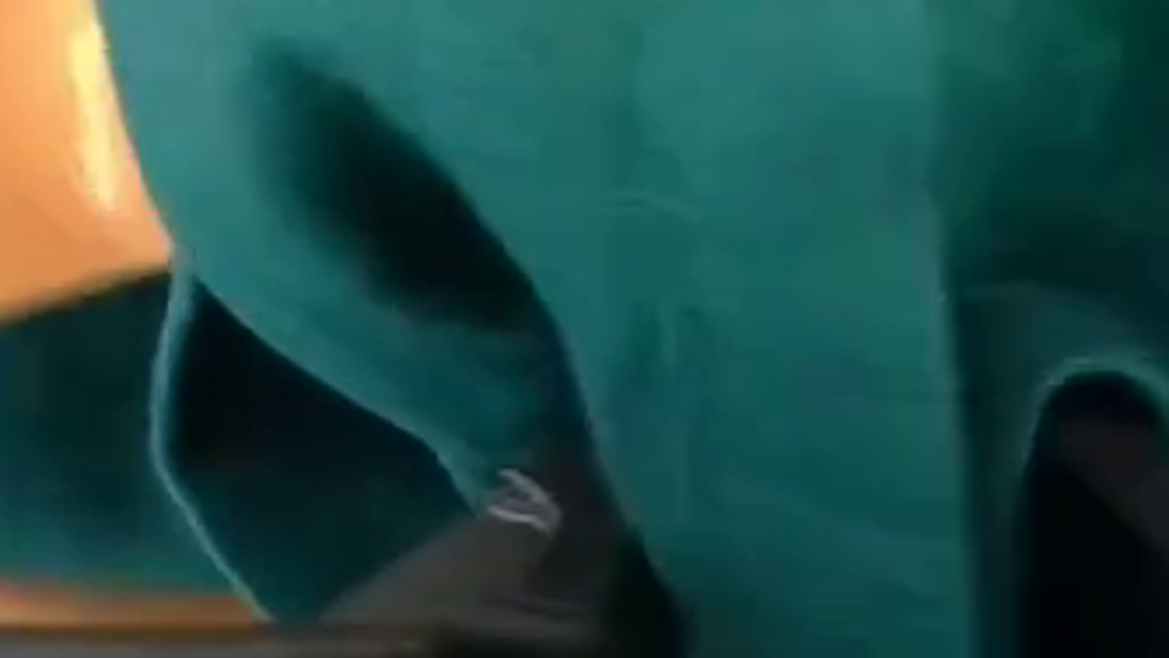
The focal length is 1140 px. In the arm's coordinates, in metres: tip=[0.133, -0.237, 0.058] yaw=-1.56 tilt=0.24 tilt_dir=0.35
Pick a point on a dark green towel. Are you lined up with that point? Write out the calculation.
Dark green towel: at (810, 414)
Going straight down, the gripper lands at: (864, 398)
Offset right in the image ≈ -0.005 m
Offset up in the image ≈ 0.009 m
Image right, in the arm's axes = (cos(yaw), sin(yaw)) = (cos(-1.56), sin(-1.56)) = (0.011, -1.000)
Image up, in the arm's axes = (-sin(yaw), cos(yaw)) = (1.000, 0.011)
Move = offset right × image right + offset up × image up = -0.005 × (0.011, -1.000) + 0.009 × (1.000, 0.011) = (0.009, 0.005) m
New position = tip + move = (0.133, -0.237) + (0.009, 0.005) = (0.142, -0.232) m
Distance to move = √(0.009² + 0.005²) = 0.010 m
Lined up (within 0.02 m)? 0.010 < 0.02, so yes
